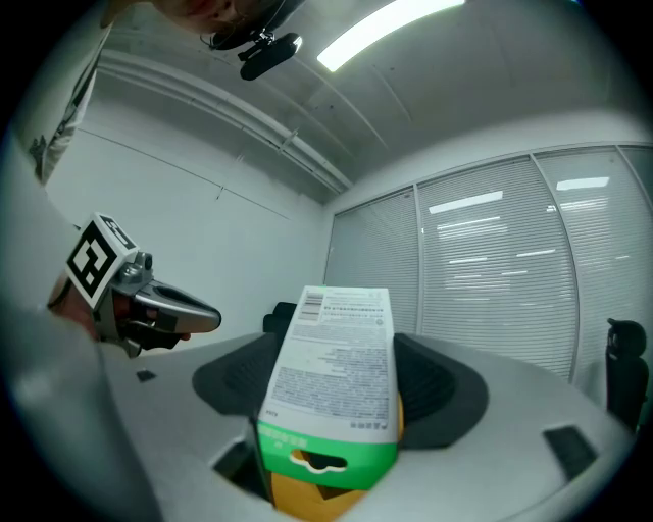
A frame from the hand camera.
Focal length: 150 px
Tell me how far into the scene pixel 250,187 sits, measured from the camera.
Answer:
~1.58 m
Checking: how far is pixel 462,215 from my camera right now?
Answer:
~0.92 m
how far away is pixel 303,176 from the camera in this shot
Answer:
~2.12 m
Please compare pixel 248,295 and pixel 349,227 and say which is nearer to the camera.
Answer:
Pixel 248,295
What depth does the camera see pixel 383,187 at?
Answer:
~1.58 m
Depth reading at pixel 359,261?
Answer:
~1.55 m
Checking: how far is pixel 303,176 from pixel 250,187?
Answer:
~0.85 m
